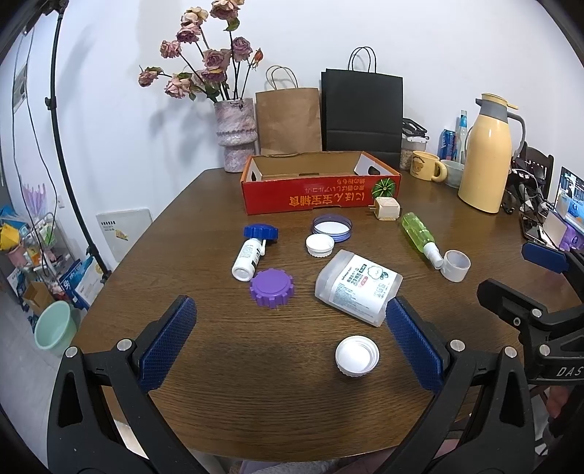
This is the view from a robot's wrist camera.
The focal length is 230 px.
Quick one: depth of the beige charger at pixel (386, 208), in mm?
391
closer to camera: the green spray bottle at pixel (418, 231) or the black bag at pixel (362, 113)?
green spray bottle
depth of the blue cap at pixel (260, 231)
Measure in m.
0.324
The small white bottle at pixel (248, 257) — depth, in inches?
11.3
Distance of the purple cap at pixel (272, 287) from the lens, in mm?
253
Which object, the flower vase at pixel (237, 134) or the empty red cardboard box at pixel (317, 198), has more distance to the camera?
flower vase
